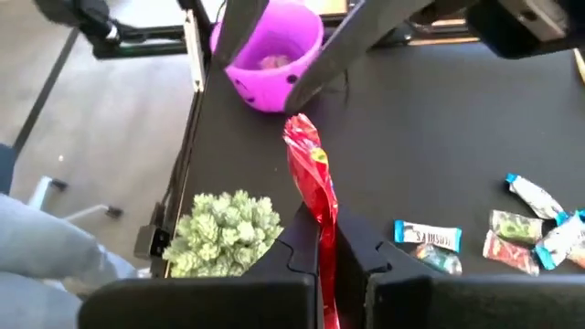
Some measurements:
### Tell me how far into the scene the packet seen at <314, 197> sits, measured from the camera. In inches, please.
approx. 3.6 in

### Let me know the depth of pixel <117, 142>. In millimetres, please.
approx. 1564 mm

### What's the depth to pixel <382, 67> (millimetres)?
approx. 579 mm

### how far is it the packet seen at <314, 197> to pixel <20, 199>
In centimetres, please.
approx. 198.8 cm

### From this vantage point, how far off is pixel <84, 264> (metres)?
approx. 0.882 m

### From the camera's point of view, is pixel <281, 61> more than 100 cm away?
no

